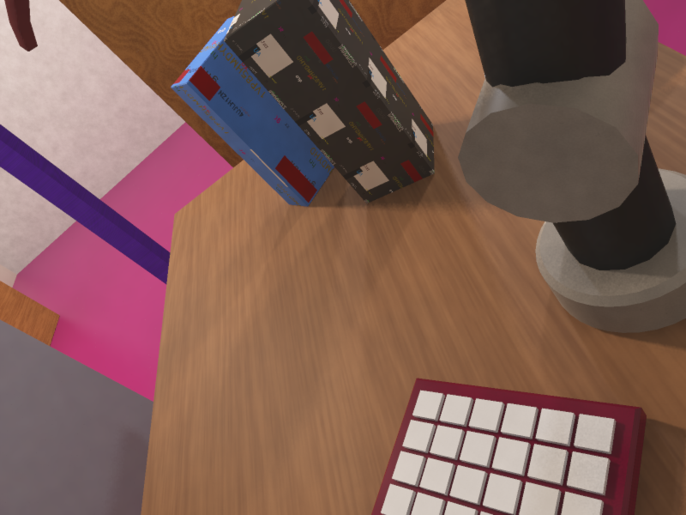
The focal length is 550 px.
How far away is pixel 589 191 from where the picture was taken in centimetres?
22.8

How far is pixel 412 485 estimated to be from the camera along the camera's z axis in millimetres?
304

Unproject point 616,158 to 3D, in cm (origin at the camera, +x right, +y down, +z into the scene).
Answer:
(10.4, -3.8, 20.8)

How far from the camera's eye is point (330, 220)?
53.8cm

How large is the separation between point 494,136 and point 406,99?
0.280 metres

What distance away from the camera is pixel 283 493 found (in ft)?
1.227

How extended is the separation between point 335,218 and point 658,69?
0.290 m

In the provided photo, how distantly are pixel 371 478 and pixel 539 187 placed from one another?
207 mm

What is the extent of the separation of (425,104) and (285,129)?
14.5cm

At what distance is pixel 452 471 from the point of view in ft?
0.965

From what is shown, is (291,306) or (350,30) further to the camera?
(291,306)

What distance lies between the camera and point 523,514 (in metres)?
0.259

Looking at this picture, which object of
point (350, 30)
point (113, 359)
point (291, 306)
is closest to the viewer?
point (350, 30)

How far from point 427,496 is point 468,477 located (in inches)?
0.99

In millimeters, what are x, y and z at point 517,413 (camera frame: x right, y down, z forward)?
(92, 82, 290)

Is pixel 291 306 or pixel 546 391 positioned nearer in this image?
pixel 546 391

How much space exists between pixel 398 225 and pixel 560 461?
249 mm

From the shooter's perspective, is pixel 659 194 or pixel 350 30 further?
pixel 350 30

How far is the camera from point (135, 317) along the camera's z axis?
8.646 feet

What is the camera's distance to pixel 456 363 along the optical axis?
35.2 cm

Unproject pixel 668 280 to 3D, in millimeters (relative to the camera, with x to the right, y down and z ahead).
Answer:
(157, 11, 265)

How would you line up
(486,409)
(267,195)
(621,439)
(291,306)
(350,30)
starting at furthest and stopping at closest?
(267,195)
(291,306)
(350,30)
(486,409)
(621,439)

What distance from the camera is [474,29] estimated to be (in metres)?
0.214
